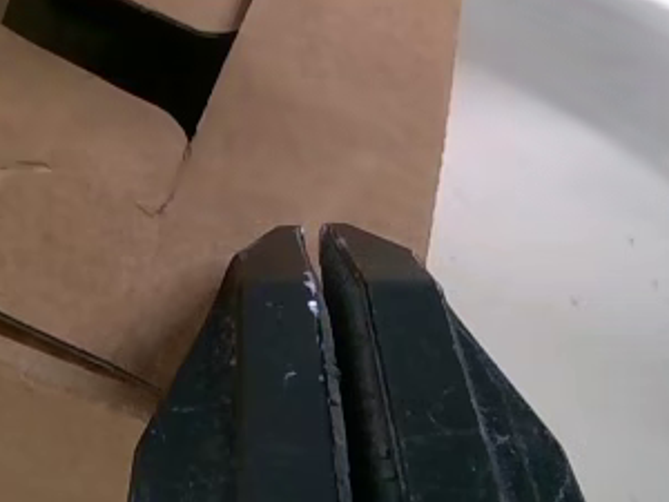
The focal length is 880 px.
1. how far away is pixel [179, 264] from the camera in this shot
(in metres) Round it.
0.10 metres.
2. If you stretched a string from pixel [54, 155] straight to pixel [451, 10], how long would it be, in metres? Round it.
0.08 metres.
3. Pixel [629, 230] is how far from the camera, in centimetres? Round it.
25 centimetres.
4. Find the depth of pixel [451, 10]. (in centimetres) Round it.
15 centimetres.
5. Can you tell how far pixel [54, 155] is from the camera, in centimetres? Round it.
10 centimetres.
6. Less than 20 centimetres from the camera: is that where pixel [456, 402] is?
Yes.
